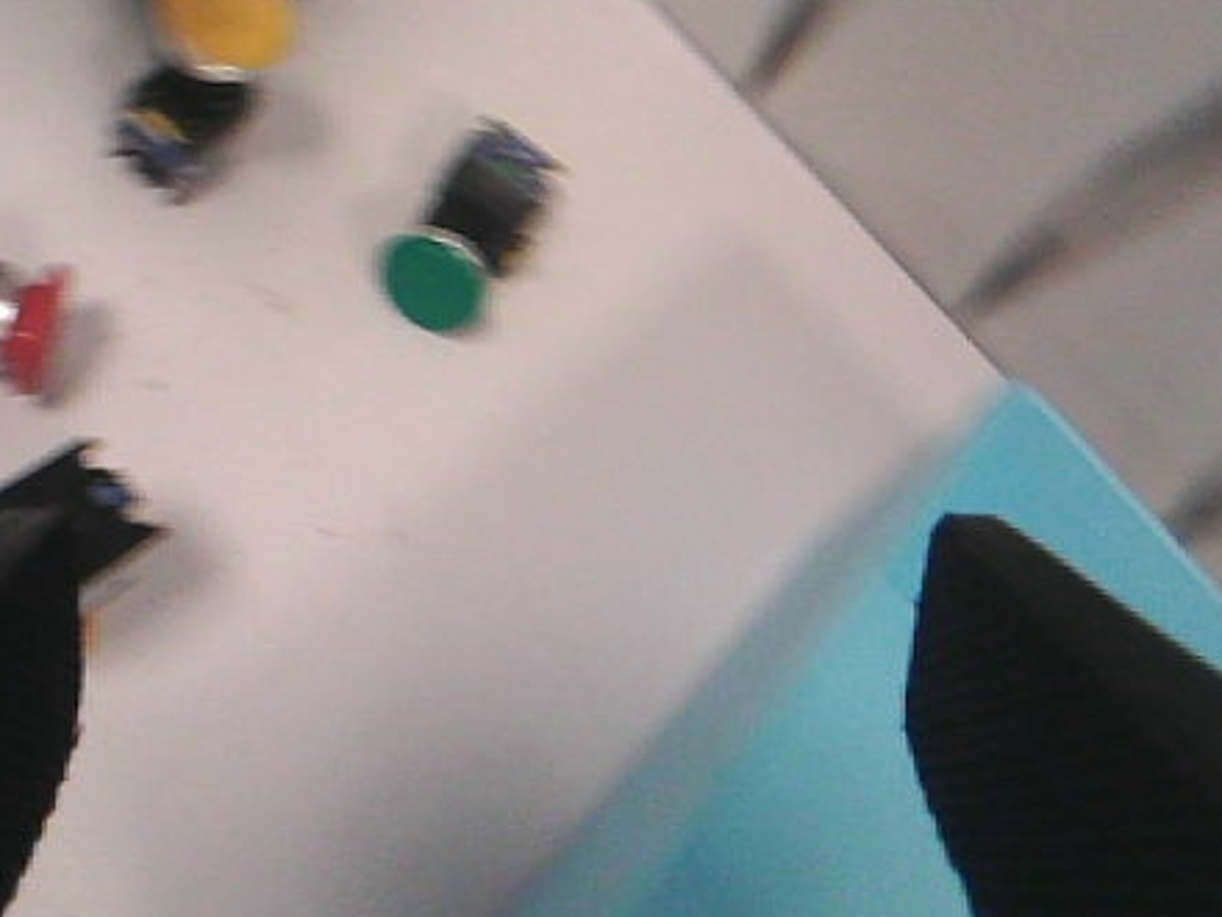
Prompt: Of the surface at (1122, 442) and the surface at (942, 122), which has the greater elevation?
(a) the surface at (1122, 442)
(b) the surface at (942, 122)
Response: b

